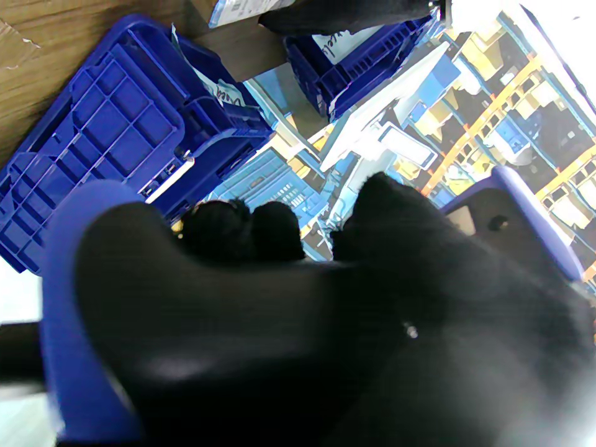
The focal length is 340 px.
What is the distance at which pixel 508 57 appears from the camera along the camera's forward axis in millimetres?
1130

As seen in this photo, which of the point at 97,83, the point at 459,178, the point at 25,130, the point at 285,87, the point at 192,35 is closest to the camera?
the point at 97,83

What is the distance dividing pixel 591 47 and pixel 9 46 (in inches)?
67.80

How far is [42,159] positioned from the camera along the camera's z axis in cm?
29.2

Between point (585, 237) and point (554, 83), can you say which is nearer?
point (585, 237)

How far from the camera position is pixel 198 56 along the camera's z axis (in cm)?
39.3

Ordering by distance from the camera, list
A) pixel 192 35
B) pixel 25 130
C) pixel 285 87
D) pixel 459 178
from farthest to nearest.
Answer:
1. pixel 459 178
2. pixel 285 87
3. pixel 192 35
4. pixel 25 130

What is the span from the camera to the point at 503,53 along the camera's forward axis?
1.128m

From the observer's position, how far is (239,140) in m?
0.458

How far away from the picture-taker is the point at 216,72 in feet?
1.387

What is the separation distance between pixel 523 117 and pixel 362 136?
58.1cm

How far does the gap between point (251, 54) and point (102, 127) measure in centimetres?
35.7

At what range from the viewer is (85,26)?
0.903ft

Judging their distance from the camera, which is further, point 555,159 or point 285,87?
point 555,159

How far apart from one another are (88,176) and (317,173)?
482mm

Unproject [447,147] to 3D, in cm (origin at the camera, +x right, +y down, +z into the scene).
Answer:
(37.7, -19.5, 90.3)

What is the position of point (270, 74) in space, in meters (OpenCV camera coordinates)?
(-0.065, -0.340, 0.762)

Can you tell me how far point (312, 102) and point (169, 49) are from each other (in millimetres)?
417

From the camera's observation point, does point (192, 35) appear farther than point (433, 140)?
No

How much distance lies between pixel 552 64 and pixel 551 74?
0.045 m

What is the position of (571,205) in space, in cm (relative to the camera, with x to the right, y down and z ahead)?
(74.2, -4.9, 99.3)

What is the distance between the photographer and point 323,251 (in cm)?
64.7

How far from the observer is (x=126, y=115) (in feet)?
0.900
